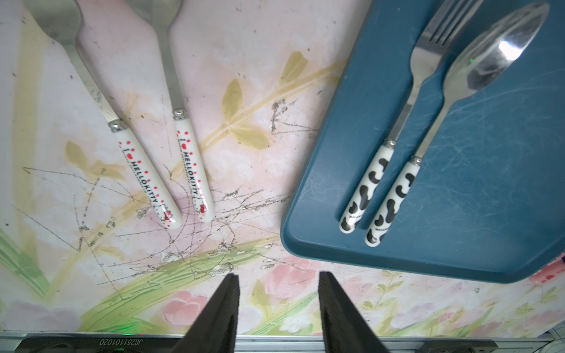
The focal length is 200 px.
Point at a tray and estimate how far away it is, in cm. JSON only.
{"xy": [479, 224], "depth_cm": 22.0}
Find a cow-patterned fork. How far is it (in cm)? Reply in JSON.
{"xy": [456, 11], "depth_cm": 11.5}
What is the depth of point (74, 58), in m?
0.108
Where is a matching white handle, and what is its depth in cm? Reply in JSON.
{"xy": [362, 196], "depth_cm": 16.6}
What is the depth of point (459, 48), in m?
0.129
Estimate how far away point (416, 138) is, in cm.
15.8
